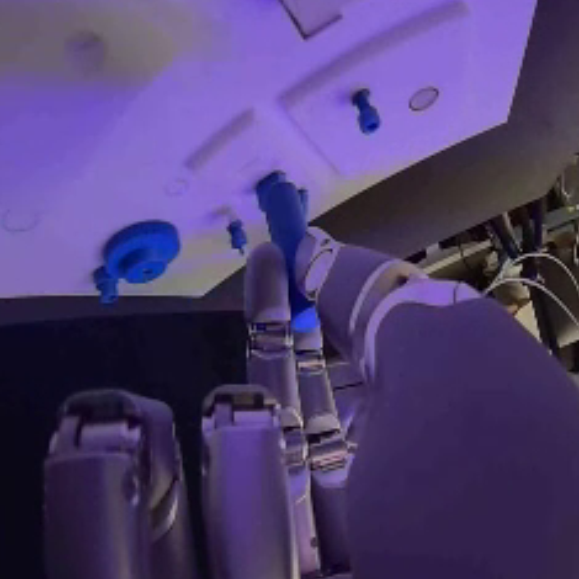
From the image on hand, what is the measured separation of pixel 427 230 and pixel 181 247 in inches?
15.89

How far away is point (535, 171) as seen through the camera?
1.365ft

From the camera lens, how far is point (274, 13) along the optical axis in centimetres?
13.9

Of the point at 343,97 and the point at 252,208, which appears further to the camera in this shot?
the point at 252,208

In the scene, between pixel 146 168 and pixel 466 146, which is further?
pixel 466 146

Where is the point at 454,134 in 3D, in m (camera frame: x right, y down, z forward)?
(0.142, -0.120, 0.270)

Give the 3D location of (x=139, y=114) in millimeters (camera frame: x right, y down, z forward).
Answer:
(-79, -73, 162)

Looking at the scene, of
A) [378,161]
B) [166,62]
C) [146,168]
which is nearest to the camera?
[166,62]

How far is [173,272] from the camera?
0.34 metres

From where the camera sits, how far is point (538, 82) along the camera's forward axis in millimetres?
222

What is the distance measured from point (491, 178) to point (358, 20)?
14.11 inches

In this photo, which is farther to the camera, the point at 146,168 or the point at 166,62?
the point at 146,168

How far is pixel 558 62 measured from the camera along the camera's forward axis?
0.650ft

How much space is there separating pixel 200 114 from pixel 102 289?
0.15 metres

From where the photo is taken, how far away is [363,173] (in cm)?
29.5

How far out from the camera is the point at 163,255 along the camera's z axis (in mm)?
265

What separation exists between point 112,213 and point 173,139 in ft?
0.21

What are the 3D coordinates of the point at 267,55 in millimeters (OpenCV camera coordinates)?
(-15, -94, 159)

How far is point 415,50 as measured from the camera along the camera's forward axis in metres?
0.17

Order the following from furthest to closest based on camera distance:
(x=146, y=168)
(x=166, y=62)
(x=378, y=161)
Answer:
(x=378, y=161) > (x=146, y=168) > (x=166, y=62)

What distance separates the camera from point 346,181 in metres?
0.30

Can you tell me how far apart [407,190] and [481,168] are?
10.7 cm

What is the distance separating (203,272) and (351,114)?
22.3cm
